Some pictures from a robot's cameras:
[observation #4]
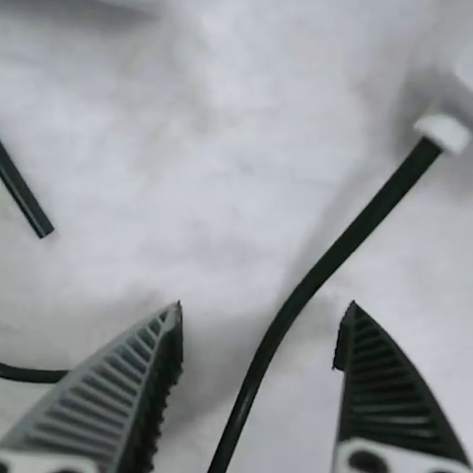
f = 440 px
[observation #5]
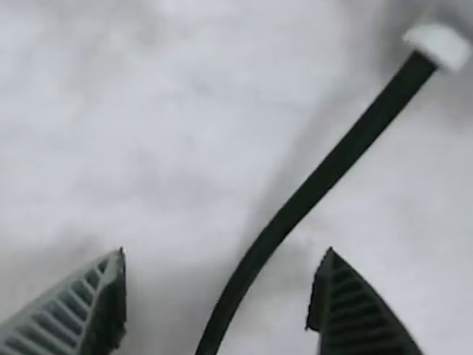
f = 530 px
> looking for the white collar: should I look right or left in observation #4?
right
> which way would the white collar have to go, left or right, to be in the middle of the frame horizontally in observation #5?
left
